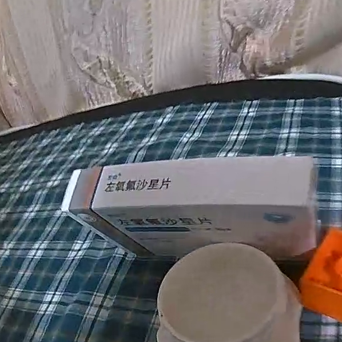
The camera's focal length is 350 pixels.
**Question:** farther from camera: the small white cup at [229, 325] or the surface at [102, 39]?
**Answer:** The surface at [102, 39]

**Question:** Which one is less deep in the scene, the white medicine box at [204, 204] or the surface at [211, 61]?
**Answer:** The white medicine box at [204, 204]

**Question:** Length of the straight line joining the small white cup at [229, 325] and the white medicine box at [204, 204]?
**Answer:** 0.044 m

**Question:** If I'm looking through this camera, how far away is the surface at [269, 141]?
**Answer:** 0.244 m

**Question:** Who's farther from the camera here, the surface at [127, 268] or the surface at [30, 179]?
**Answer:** The surface at [30, 179]

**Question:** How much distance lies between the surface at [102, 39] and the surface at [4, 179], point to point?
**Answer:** 0.176 m

